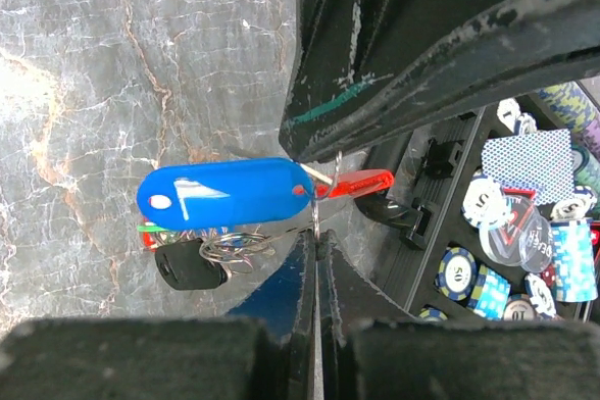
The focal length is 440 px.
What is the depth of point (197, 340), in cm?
3.3
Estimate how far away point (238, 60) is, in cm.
31.9
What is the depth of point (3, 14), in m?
0.25
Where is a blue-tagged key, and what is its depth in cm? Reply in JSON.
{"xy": [242, 192], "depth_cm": 12.3}
